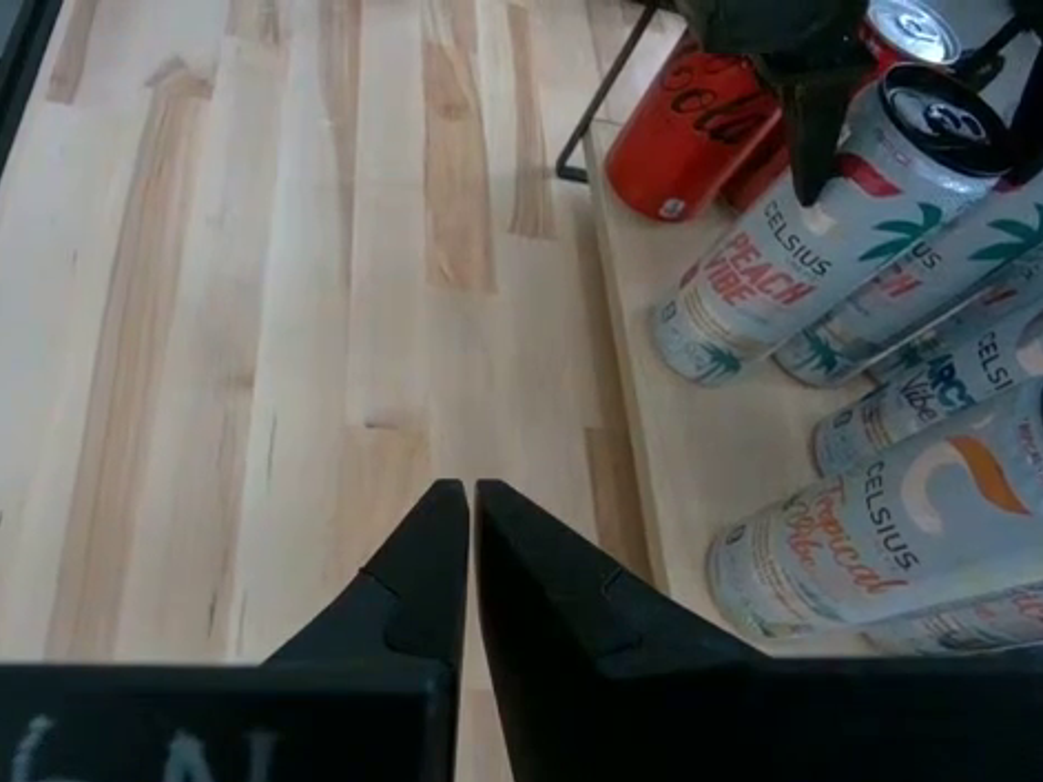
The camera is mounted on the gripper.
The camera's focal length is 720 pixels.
<question>Counting pixel columns from the left edge, does the tall can located at (x=922, y=153) come after the middle column?</question>
<answer>yes</answer>
<question>Suppose the slim can located at (x=1041, y=213) gets nudged to the left in the picture; would it end up more centred?</question>
<answer>yes</answer>
<question>To grab the red cola can located at (x=707, y=111), should the gripper move toward the left or right side of the image?</question>
<answer>right</answer>
<question>A hand sweeping in sideways from the left side of the frame would come level with which one first, the tall can located at (x=922, y=153) or the red cola can located at (x=707, y=111)?</question>
<answer>the red cola can</answer>
